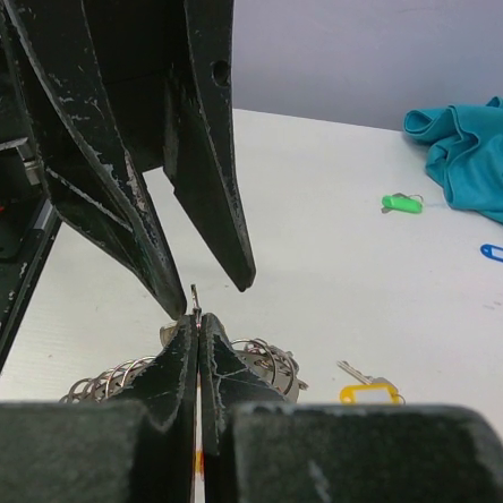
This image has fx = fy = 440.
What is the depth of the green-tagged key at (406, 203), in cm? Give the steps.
True span ≈ 5.0 cm
Edges: (382, 200), (422, 205)
Span in the image = √((422 − 382)² + (205 − 200)²) = 40 px
Distance from the camera = focal length × true span ÷ span in the image = 440 × 5.0 ÷ 40 = 55.0 cm
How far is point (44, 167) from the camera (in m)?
0.17
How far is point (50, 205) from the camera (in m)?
0.47
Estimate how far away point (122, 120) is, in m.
0.17
